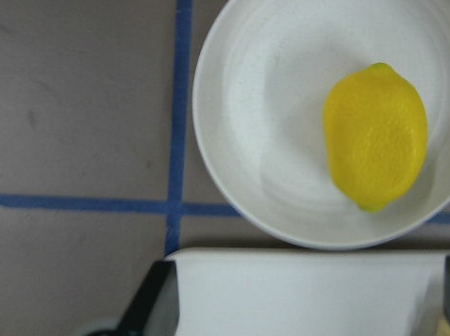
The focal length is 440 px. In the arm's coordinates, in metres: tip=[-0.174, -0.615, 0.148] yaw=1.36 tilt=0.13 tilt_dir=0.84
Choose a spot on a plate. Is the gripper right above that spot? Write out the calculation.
Plate: at (341, 6)
Where the gripper would land: (271, 161)
Offset right in the image: about 0.048 m
Offset up in the image: about 0.103 m
Image right, in the arm's axes = (cos(yaw), sin(yaw)) = (cos(1.36), sin(1.36)) = (0.209, 0.978)
Image up, in the arm's axes = (-sin(yaw), cos(yaw)) = (-0.978, 0.209)
Move = offset right * image right + offset up * image up = 0.048 * (0.209, 0.978) + 0.103 * (-0.978, 0.209) = (-0.091, 0.068) m
Goal = tip + move = (-0.174, -0.615) + (-0.091, 0.068) = (-0.265, -0.547) m
Length of the move = sqrt((-0.091)^2 + 0.068^2) = 0.114 m
Lined up (within 0.02 m)? 0.114 >= 0.02, so no
